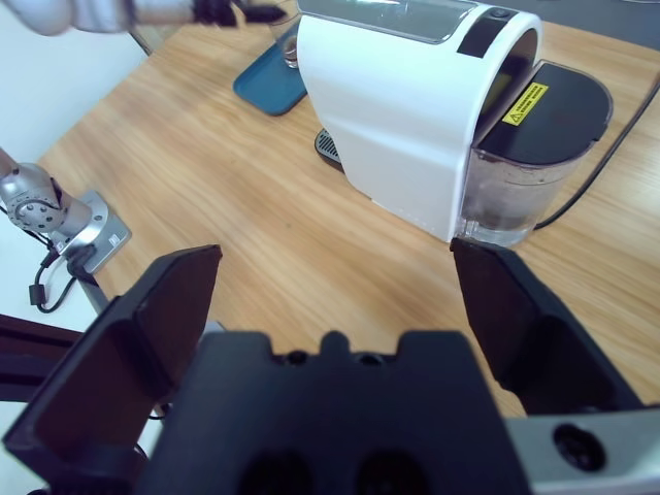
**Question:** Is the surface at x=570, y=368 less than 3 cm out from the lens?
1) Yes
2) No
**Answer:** 2

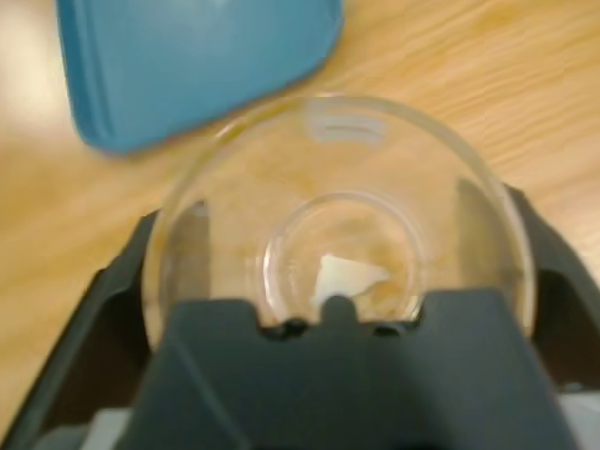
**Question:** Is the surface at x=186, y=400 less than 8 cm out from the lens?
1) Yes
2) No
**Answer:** 1

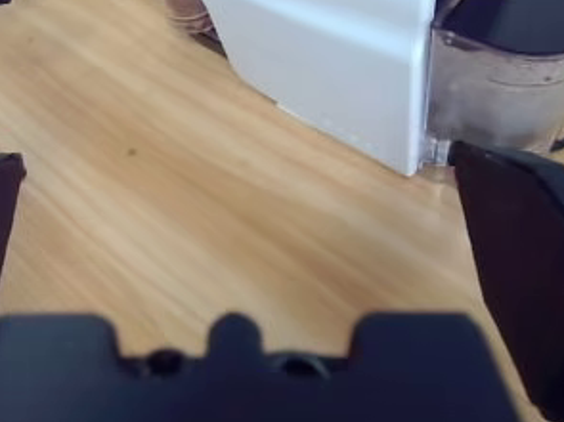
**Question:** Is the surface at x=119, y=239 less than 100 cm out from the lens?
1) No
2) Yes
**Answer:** 2

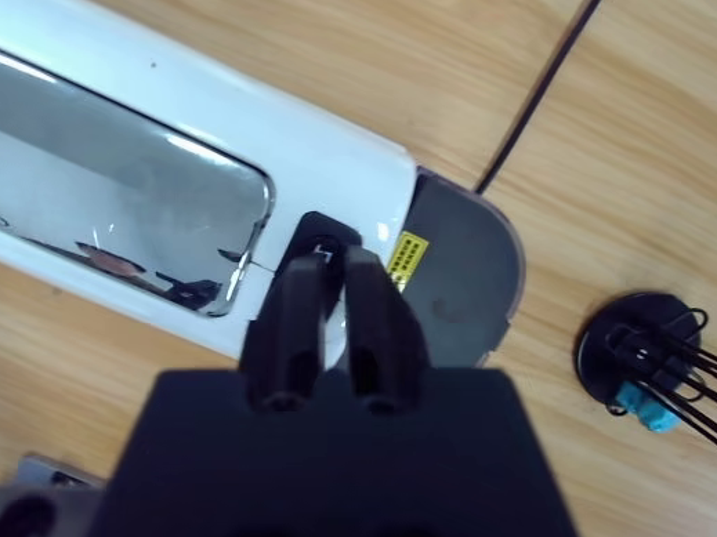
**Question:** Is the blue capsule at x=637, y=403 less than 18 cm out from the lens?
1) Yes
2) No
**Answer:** 2

